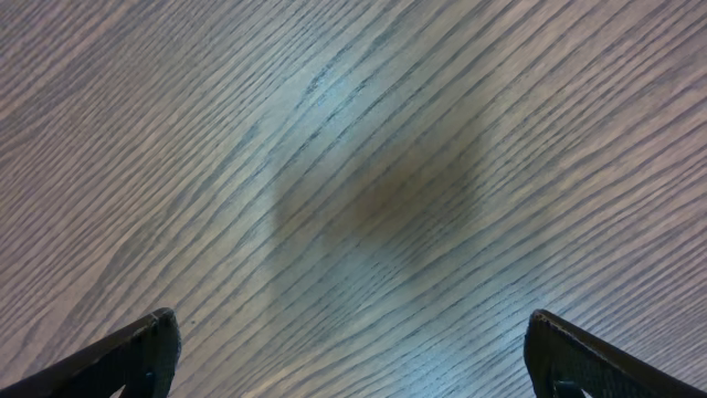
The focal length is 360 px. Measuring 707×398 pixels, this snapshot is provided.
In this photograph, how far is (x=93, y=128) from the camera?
0.204 meters

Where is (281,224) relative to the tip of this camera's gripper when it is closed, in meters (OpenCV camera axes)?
(-0.040, -0.019, 0.112)

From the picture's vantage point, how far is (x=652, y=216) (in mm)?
194

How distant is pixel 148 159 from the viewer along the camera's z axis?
0.205 meters

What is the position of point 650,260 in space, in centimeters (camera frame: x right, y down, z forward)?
(16.7, 3.5, 19.8)

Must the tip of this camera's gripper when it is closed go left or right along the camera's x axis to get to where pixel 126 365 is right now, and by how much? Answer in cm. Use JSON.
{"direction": "left", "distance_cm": 4.6}

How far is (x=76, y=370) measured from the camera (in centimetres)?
6.2

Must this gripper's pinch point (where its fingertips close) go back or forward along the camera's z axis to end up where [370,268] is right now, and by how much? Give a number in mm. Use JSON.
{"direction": "forward", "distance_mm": 113}

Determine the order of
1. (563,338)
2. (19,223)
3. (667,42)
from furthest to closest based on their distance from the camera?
(19,223), (667,42), (563,338)

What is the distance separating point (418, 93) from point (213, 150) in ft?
0.386

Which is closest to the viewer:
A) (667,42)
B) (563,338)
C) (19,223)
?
(563,338)

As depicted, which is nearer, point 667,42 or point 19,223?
point 667,42

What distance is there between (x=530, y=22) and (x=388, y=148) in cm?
9.7

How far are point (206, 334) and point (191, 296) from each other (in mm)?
25

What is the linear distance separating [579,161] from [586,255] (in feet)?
0.174

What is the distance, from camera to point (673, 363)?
0.674 ft

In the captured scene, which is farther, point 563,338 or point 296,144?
point 296,144

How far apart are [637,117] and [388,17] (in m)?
0.142

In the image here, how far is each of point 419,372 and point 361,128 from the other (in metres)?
0.148

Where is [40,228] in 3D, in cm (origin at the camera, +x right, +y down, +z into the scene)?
(-18.8, 1.9, 21.6)

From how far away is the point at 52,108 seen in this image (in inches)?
8.03

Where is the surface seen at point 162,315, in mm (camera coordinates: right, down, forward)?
(-46, 29, 88)

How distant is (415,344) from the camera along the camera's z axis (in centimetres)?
21.3

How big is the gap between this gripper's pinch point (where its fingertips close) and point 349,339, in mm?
130

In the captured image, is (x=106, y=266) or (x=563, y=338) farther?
(x=106, y=266)

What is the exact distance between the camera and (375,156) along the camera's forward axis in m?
0.198

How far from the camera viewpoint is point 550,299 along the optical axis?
204mm
